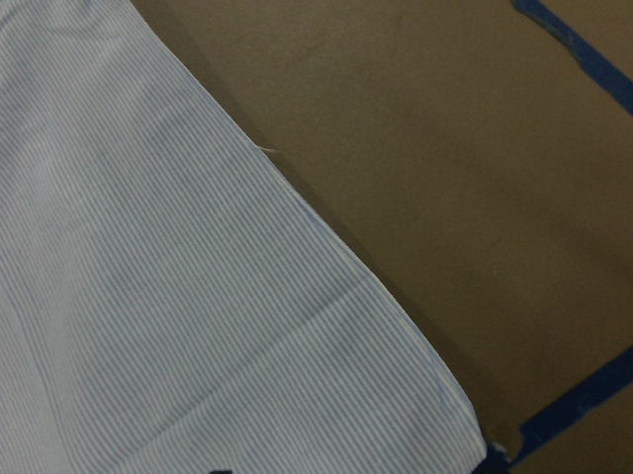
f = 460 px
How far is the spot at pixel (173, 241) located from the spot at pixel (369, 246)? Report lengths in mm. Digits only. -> 95
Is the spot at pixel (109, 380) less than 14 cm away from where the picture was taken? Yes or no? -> No.
